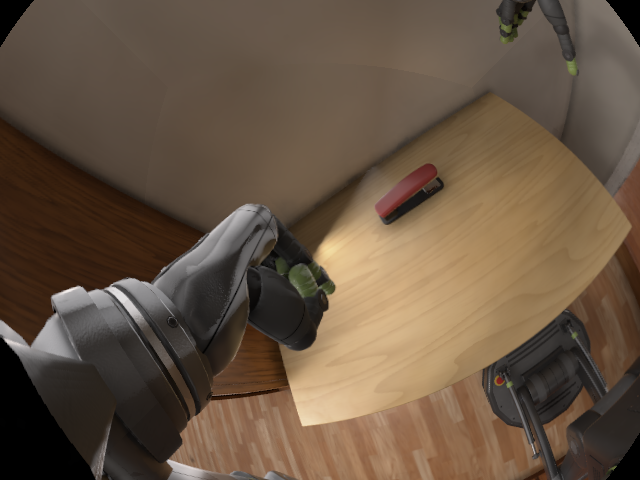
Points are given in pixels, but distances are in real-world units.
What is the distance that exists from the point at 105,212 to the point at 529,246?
29.58 inches

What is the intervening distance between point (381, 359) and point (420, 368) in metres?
0.071

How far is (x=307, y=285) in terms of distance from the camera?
149 millimetres

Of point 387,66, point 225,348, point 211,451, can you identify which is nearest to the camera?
point 225,348

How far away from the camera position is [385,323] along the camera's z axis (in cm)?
36.4

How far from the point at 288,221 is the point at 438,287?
391mm

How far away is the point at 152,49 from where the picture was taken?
0.586ft

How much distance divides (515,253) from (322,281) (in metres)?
0.335

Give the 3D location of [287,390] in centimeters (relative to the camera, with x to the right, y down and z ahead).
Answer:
(-22.5, 104.3, 130.9)

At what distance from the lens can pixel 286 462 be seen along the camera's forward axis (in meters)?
1.051

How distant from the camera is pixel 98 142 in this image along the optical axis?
23.9 centimetres

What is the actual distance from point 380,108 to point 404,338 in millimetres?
433

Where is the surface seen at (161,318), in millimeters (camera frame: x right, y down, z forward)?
(-47, 23, 52)

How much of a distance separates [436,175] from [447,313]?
23.9 centimetres

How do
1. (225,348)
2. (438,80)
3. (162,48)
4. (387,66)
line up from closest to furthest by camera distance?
(225,348) → (162,48) → (387,66) → (438,80)

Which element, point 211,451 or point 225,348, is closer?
point 225,348

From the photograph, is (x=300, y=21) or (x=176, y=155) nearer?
(x=300, y=21)

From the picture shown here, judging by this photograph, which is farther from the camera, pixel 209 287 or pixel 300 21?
pixel 300 21

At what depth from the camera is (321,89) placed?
1.088 ft

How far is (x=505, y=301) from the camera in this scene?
0.853ft

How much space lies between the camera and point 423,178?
0.359 meters

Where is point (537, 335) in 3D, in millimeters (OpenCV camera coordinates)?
(844, 371, 523)

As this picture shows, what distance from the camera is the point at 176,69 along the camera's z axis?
0.732 ft
